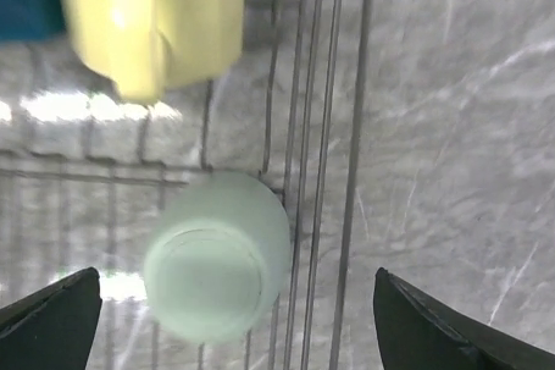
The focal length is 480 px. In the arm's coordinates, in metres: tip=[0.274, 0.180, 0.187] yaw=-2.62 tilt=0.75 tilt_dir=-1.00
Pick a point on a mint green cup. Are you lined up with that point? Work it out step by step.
Mint green cup: pixel (218, 252)
Going straight down, the gripper lands at: (243, 258)
Gap right in the image: about -0.010 m
Gap up in the image: about 0.003 m
Image right, in the arm's axes = (cos(yaw), sin(yaw)) = (cos(-2.62), sin(-2.62)) = (-0.867, -0.498)
Image up, in the arm's axes = (-sin(yaw), cos(yaw)) = (0.498, -0.867)
Move = gap right * image right + gap up * image up = -0.010 * (-0.867, -0.498) + 0.003 * (0.498, -0.867) = (0.010, 0.002) m
New position = tip + move = (0.274, 0.180) + (0.010, 0.002) = (0.284, 0.182) m
Length of the move = sqrt(0.010^2 + 0.002^2) = 0.010 m
Lined up (within 0.02 m)? 0.010 < 0.02, so yes
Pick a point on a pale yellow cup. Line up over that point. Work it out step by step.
Pale yellow cup: pixel (153, 1)
Going straight down, the gripper lands at: (243, 258)
Gap right in the image: about -0.029 m
Gap up in the image: about 0.092 m
Image right, in the arm's axes = (cos(yaw), sin(yaw)) = (cos(-2.62), sin(-2.62)) = (-0.867, -0.498)
Image up, in the arm's axes = (-sin(yaw), cos(yaw)) = (0.498, -0.867)
Move = gap right * image right + gap up * image up = -0.029 * (-0.867, -0.498) + 0.092 * (0.498, -0.867) = (0.071, -0.065) m
New position = tip + move = (0.274, 0.180) + (0.071, -0.065) = (0.345, 0.115) m
Length of the move = sqrt(0.071^2 + (-0.065)^2) = 0.096 m
Lined up already (within 0.02 m)? 0.096 >= 0.02, so no
